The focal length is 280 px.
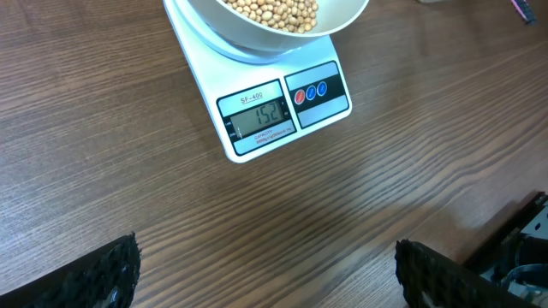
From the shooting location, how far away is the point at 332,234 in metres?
0.301

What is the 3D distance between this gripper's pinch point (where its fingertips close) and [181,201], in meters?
0.171

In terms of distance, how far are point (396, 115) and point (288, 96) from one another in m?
0.162

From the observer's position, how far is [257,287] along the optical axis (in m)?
0.264

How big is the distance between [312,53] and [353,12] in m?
0.076

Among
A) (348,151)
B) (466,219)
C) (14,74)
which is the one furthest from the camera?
(466,219)

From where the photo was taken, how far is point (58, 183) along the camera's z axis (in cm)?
21.3

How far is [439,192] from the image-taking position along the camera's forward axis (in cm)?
36.9

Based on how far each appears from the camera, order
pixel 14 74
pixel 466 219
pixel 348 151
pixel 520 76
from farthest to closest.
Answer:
pixel 520 76
pixel 466 219
pixel 348 151
pixel 14 74

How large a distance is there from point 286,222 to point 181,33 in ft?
0.659

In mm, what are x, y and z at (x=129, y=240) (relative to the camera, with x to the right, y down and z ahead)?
(-47, 28, 90)

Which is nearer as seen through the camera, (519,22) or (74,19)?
(74,19)

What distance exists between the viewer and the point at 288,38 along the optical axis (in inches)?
7.52

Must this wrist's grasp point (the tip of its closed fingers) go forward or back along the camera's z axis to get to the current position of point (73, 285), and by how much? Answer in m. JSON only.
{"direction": "back", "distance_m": 0.030}

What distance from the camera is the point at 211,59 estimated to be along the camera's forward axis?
0.799 feet

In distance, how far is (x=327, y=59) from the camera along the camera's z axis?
0.293 meters

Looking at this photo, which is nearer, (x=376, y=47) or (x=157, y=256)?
(x=157, y=256)

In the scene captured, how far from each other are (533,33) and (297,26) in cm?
51.7

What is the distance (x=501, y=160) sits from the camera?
42.7cm

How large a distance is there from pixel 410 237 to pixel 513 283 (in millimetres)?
158

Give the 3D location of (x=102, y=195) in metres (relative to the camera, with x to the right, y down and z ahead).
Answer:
(-0.139, 0.033, 0.223)

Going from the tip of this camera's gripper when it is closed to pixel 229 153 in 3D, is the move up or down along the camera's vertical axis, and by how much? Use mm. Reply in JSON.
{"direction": "up", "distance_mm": 35}

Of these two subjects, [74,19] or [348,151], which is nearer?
[74,19]

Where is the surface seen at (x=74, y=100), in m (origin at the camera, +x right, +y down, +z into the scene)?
(-0.161, -0.044, 0.222)

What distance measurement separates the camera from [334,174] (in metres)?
0.309

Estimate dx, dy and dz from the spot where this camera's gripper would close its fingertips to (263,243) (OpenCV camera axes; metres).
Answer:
(-0.010, 0.053, 0.175)

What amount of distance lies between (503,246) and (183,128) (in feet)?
1.440
